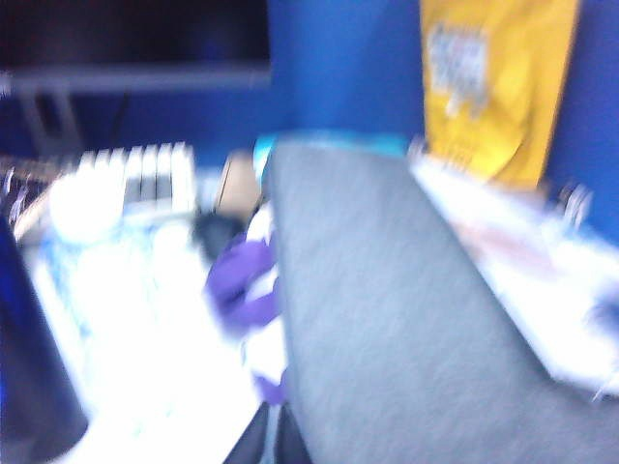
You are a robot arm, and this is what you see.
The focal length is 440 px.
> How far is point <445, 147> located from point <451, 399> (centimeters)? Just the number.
49.1
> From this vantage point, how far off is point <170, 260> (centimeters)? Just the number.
50.7
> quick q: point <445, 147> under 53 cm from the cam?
Nope.
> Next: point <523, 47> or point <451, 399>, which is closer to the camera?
point <451, 399>
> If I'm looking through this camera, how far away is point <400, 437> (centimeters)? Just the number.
23.8
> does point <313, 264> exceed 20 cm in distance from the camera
Yep.
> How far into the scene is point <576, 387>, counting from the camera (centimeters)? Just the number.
26.4
